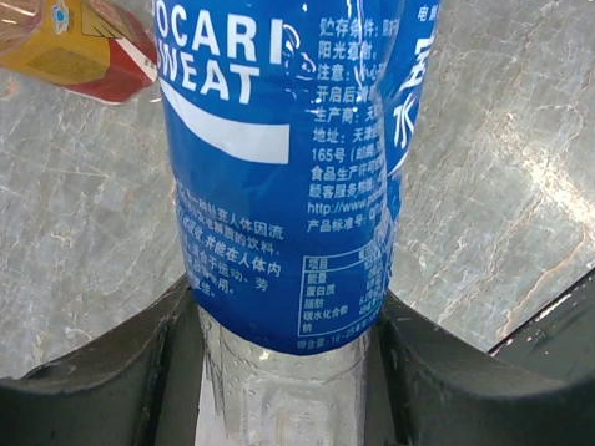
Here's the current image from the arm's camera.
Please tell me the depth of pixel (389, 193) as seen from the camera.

9.4 centimeters

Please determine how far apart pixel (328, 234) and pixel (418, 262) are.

31.1 centimeters

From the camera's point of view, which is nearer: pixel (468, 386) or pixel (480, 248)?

pixel (468, 386)

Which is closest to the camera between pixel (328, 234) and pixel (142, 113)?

pixel (328, 234)

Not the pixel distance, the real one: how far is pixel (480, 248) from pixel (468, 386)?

33.1 centimeters

